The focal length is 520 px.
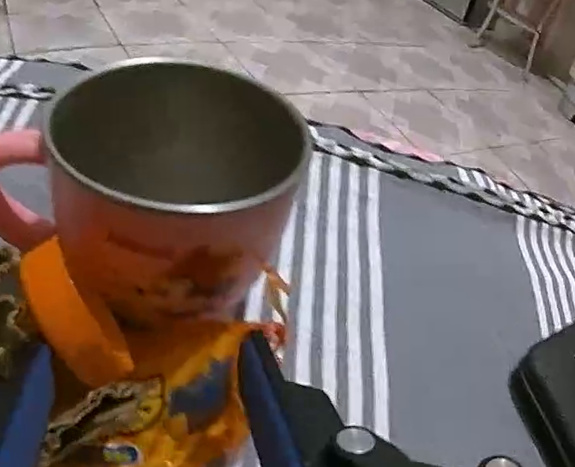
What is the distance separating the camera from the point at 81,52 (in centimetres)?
123.9

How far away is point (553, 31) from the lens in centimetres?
210.8

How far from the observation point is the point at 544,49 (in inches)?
85.32

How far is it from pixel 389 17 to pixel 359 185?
2078 millimetres

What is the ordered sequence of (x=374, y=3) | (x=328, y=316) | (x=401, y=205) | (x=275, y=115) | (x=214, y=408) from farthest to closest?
(x=374, y=3), (x=401, y=205), (x=328, y=316), (x=275, y=115), (x=214, y=408)

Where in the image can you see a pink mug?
(169, 204)

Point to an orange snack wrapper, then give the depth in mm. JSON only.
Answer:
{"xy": [144, 446], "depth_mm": 126}

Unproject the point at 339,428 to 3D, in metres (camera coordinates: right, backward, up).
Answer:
(0.011, -0.087, -0.034)

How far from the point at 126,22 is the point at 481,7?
70.95 inches

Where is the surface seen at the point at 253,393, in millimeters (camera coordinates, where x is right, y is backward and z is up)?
(-6, -103, -33)

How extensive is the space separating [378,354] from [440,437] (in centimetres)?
4.1

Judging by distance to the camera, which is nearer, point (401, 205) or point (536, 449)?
point (536, 449)

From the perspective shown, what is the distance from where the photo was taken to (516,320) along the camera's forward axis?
229mm

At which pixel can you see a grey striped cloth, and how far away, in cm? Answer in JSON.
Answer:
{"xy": [394, 246], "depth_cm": 23.9}

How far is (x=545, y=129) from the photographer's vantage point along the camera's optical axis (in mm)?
1709

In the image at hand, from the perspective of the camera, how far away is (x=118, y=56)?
125.8cm

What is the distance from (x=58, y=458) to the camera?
111mm

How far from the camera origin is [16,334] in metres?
0.103

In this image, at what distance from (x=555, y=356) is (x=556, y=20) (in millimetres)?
2469

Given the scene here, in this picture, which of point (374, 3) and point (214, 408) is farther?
point (374, 3)
